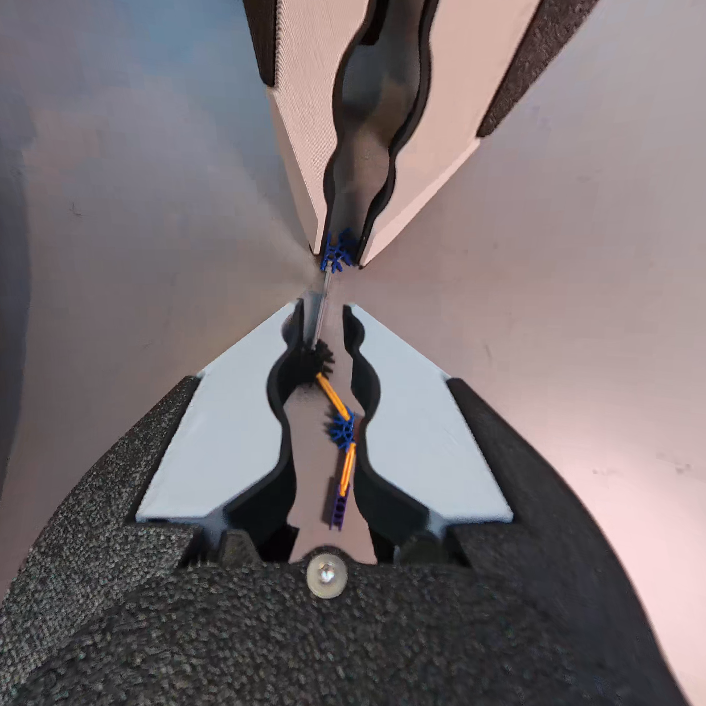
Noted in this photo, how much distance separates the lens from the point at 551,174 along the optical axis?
0.171m

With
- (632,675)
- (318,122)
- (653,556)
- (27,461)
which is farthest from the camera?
(653,556)

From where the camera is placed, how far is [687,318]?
7.19 inches

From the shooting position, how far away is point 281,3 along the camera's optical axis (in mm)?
92

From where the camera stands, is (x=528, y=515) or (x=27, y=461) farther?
(x=27, y=461)

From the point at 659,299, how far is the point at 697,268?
0.89 inches

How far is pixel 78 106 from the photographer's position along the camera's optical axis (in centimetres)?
14.6

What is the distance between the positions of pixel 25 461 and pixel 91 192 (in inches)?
4.98

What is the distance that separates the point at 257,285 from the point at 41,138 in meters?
0.113

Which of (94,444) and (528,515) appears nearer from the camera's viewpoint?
(528,515)

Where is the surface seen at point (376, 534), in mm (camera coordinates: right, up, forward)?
(10, -87, 175)

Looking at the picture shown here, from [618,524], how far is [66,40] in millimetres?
337

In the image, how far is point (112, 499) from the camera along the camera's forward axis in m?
0.063

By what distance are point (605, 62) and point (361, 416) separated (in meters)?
0.194

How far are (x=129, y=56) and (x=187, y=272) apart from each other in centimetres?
9.6

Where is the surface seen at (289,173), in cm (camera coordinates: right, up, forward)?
(-2.4, 6.6, 13.0)

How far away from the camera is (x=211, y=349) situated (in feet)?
0.527

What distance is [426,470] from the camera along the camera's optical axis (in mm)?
74

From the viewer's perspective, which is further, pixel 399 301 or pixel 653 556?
pixel 653 556

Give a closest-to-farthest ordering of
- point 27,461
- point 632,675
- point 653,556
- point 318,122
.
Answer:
point 632,675 < point 318,122 < point 27,461 < point 653,556

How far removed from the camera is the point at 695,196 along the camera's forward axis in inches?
7.01

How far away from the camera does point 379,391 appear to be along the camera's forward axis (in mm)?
93

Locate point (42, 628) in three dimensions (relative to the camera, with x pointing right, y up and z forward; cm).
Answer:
(-4.3, -3.8, 4.7)
